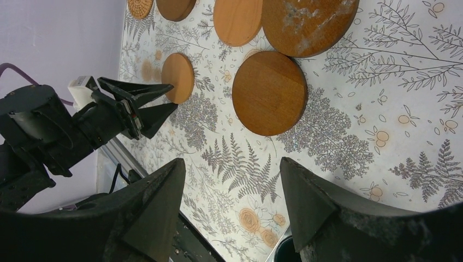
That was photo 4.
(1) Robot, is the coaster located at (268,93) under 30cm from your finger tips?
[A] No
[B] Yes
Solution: B
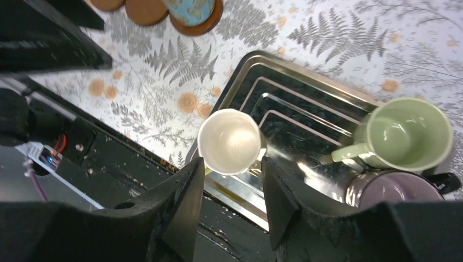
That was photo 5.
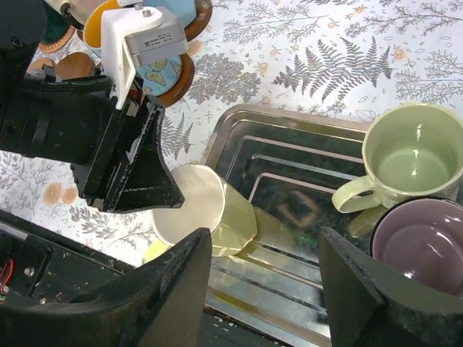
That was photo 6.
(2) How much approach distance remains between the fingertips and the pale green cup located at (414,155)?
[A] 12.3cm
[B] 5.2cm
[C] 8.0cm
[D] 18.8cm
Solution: D
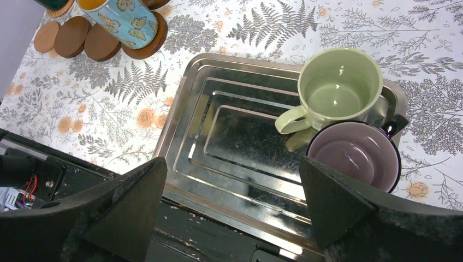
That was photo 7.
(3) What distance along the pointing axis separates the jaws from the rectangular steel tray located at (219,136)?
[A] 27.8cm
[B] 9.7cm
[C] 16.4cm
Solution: C
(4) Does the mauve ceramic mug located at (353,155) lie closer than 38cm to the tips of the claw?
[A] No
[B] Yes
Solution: B
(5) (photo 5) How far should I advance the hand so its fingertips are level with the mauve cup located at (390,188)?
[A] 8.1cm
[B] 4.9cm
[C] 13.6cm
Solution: B
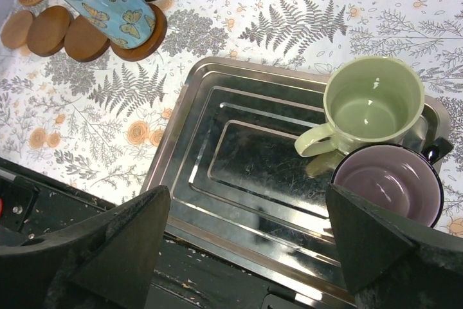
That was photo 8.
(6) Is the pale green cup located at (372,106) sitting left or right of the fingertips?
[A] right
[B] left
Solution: A
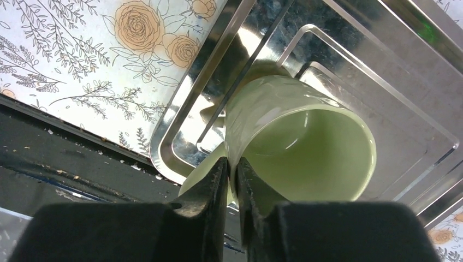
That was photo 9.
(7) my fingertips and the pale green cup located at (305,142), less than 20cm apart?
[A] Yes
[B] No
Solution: A
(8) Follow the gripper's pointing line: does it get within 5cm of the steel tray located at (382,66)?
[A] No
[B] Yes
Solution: A
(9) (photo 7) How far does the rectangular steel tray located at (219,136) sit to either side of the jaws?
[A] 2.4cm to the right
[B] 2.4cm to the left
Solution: B
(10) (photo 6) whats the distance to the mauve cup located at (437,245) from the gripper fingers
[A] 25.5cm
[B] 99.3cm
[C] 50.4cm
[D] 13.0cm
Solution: A
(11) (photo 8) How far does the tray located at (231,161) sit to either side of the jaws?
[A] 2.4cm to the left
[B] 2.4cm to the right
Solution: A
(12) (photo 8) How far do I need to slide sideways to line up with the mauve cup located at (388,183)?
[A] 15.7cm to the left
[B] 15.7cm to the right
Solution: B
